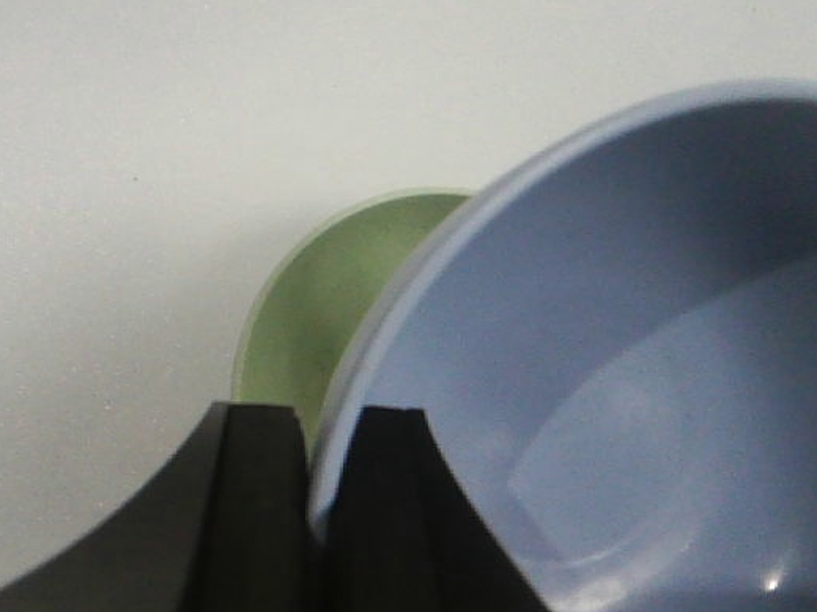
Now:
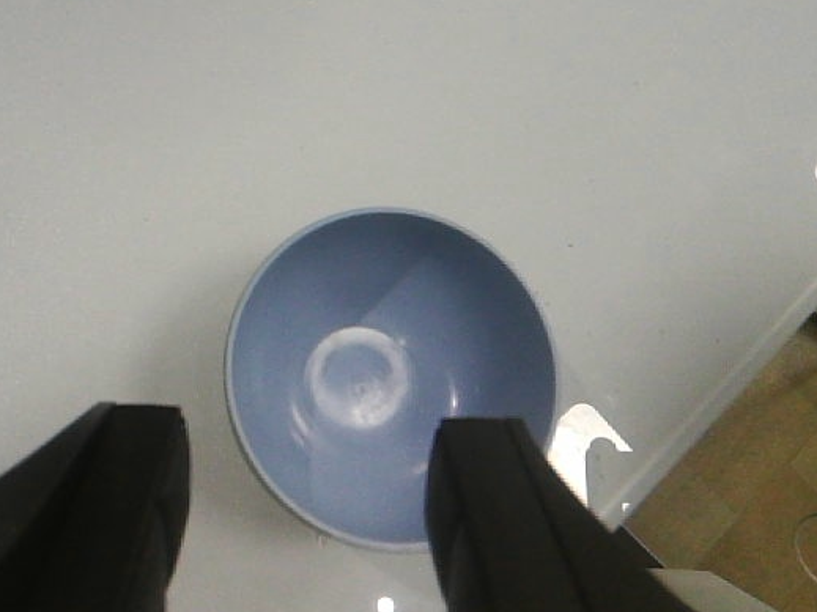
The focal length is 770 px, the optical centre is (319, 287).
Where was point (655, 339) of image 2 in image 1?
hidden
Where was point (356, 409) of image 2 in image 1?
hidden
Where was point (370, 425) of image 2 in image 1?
hidden
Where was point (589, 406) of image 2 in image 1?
hidden
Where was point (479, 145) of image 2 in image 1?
[559, 87]
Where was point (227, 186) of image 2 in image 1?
[242, 135]
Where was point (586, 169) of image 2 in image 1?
hidden
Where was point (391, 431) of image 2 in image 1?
hidden
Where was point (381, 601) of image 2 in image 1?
out of view
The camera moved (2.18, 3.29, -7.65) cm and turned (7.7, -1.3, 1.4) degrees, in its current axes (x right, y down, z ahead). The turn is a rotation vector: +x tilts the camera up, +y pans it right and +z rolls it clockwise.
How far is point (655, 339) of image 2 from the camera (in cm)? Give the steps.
In image 1: hidden, so can't triangulate
Estimated depth ≈ 38.4 cm
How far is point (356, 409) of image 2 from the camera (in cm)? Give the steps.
In image 1: hidden, so can't triangulate
Estimated depth ≈ 34.6 cm
